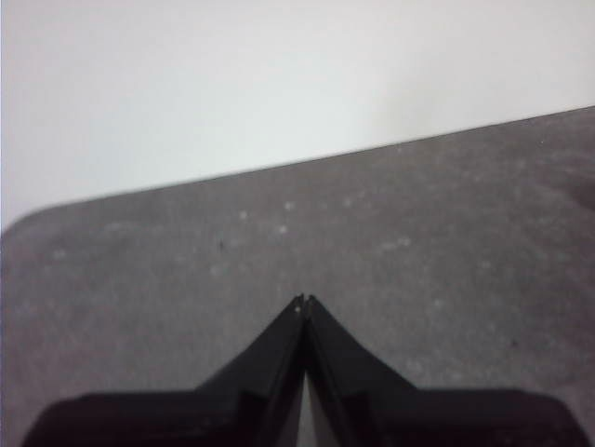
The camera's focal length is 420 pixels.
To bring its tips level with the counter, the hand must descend 15.0 centimetres.
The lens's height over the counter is 23.2 centimetres.
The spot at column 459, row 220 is 0.0 centimetres above the counter.
